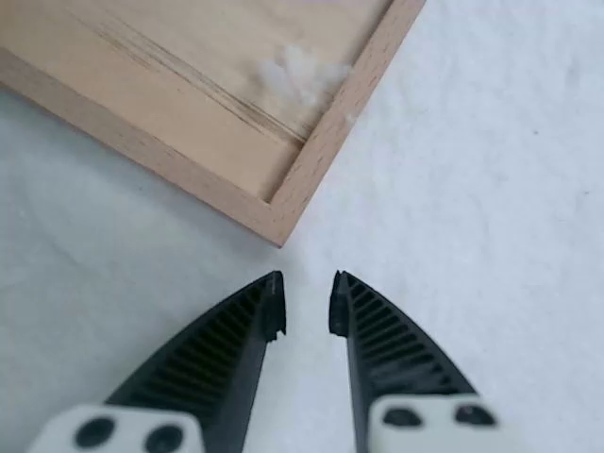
Of the counter at (492, 190) and the wooden tray at (310, 159), the camera is farther from the counter.
Seen from the camera, of the spot at (114, 120) and the spot at (309, 114) the further one is the spot at (309, 114).
The camera is separated from the spot at (313, 416) by 5.5 in.
